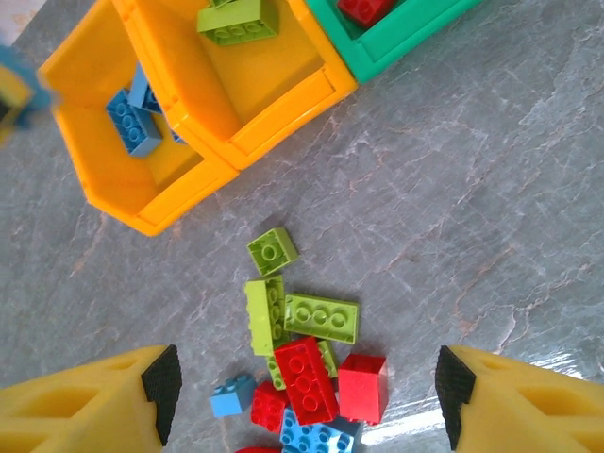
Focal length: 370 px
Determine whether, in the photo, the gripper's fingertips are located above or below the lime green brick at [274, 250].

below

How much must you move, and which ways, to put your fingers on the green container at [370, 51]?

1.7 inches to the right, then 2.7 inches up, then 8.3 inches forward

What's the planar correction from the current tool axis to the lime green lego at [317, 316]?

0.4 inches to the right, then 5.4 inches down

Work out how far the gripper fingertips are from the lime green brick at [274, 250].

around 8.8 inches

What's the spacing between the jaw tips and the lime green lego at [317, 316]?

around 8.9 inches

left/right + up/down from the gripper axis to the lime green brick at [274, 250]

1.1 inches to the left, then 3.4 inches down

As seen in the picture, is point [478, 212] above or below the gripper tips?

above

